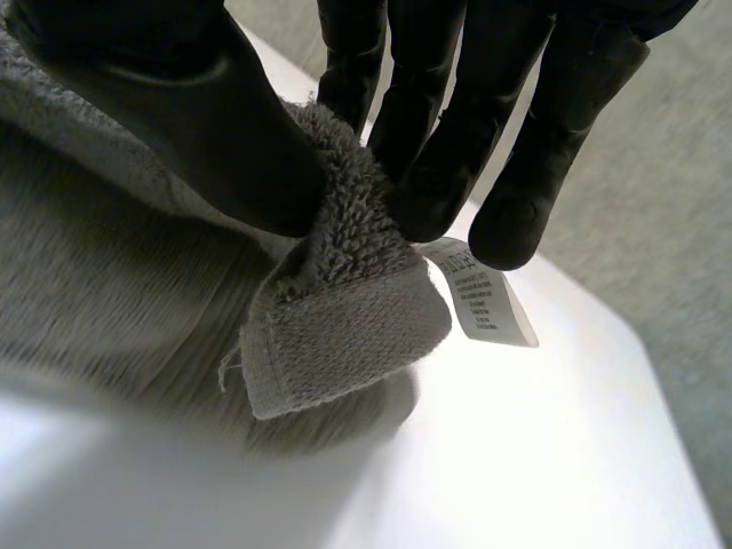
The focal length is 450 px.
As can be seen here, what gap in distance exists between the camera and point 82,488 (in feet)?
0.440

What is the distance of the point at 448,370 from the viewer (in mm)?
280

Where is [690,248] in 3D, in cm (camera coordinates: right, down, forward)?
(43.8, -2.9, 59.5)

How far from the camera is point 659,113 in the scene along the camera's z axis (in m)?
0.562

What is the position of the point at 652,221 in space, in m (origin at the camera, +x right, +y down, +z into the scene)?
(0.391, -0.067, 0.602)

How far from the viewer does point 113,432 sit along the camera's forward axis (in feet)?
0.492

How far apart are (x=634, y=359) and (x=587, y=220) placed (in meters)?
0.202

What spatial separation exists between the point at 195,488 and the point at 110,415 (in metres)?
0.038

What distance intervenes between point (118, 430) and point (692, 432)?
0.796 m

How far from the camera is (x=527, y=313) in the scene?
1.462 feet

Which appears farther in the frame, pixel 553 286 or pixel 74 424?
pixel 553 286

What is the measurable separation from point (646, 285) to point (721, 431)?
0.822 ft

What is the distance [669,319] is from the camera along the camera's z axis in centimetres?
63.1

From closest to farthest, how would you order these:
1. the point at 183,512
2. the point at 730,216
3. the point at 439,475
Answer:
the point at 183,512 → the point at 439,475 → the point at 730,216

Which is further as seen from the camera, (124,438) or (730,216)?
(730,216)

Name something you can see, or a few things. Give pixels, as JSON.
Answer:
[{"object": "small white care label", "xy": [480, 300]}]

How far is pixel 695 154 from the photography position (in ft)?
1.842

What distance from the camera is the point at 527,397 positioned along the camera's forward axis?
313mm
